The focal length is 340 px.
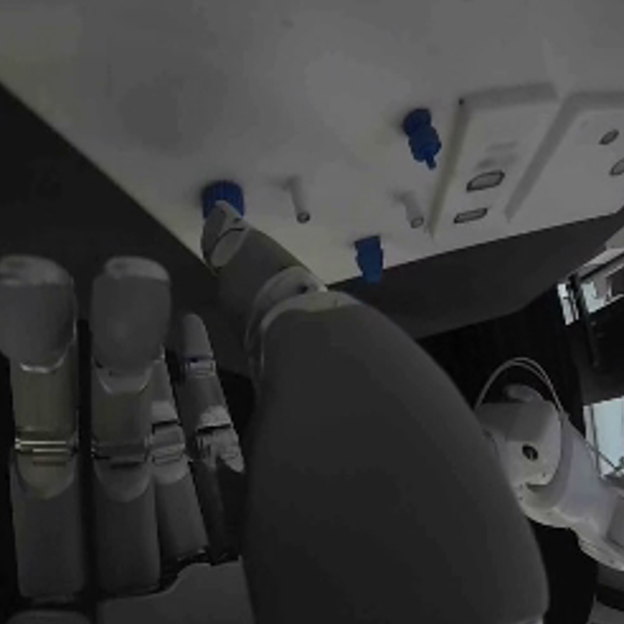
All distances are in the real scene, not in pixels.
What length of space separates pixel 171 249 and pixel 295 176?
8.9cm

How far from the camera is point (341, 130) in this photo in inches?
5.83

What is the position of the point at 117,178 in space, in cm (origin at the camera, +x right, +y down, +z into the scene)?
(-8.6, -5.1, 13.5)

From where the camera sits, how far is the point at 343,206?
20.4 cm

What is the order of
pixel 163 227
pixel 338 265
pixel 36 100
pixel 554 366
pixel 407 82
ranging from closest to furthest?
1. pixel 36 100
2. pixel 407 82
3. pixel 163 227
4. pixel 338 265
5. pixel 554 366

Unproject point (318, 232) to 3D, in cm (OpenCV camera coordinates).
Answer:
(0.5, -4.2, 22.4)

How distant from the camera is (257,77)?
0.114 metres

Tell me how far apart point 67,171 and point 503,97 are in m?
0.197

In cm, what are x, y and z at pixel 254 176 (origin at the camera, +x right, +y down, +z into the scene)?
(-2.7, -5.4, 16.2)

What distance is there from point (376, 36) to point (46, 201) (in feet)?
0.508

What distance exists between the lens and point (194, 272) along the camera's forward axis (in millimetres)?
236

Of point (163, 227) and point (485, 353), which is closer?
point (163, 227)

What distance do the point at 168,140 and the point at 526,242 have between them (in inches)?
13.01

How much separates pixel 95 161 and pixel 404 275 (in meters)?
0.280

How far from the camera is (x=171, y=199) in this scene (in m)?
0.159

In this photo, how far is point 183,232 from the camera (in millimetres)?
186

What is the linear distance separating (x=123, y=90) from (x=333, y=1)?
0.074 meters

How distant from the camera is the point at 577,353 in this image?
1.257 meters

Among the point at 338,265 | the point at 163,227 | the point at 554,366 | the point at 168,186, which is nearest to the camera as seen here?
the point at 168,186

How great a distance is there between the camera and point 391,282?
1.137ft

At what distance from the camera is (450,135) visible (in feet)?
0.527

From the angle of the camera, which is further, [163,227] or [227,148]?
[163,227]
